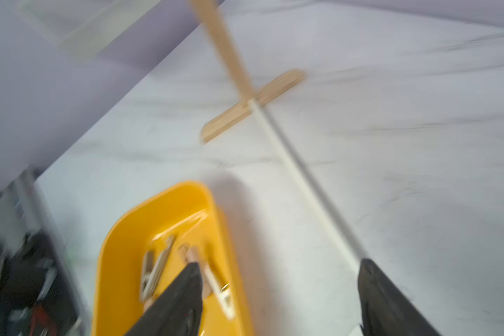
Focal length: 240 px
Relative to my fingers, the yellow tray at (181, 211) is on my left.
